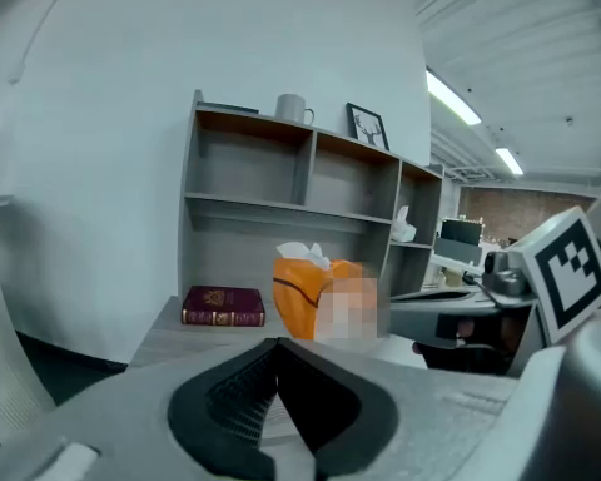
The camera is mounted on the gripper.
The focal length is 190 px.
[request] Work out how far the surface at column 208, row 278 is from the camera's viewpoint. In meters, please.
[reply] Roughly 0.561 meters
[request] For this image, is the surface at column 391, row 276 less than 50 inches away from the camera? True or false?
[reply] True
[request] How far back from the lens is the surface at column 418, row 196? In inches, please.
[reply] Roughly 29.5 inches
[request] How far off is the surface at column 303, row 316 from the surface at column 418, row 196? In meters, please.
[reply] Roughly 0.823 meters
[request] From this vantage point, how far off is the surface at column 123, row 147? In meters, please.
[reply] Roughly 0.404 meters
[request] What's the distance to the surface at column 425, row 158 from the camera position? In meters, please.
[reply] Roughly 0.779 meters
